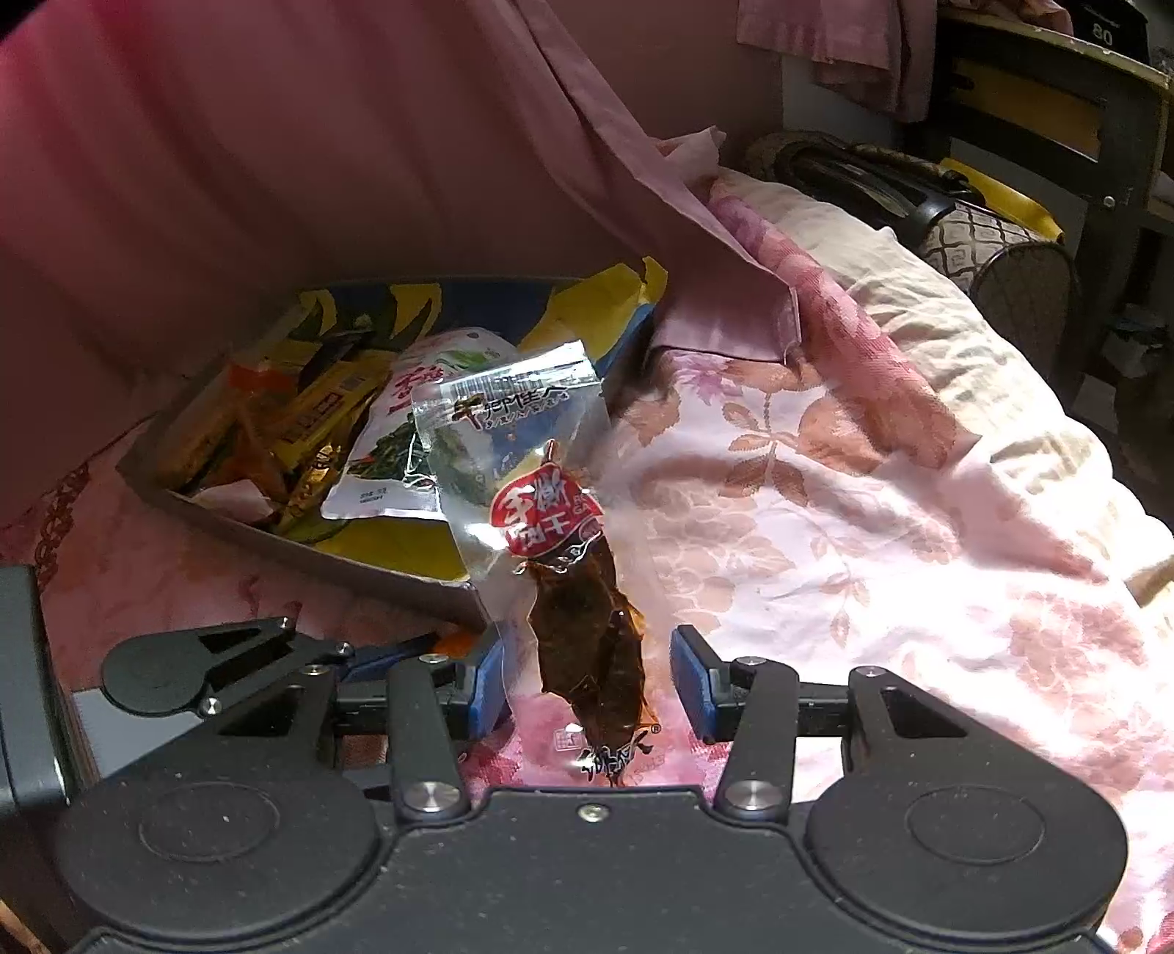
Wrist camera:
Query: What distance is the box located at column 605, row 310 from the camera at in mm? No need to be exact.
Result: 357 mm
Query: Before I do anything, I need to know how wide the red label located at column 540, row 511 is. In mm, please. No need to be exact.
Result: 22 mm
Query: How much distance separates the camera from the red label located at column 540, row 511 in mm? No need to be exact.
Result: 130 mm
Query: distance the red label located at column 540, row 511 and the box located at column 605, row 310
In mm, please. No need to be exact.
Result: 264 mm
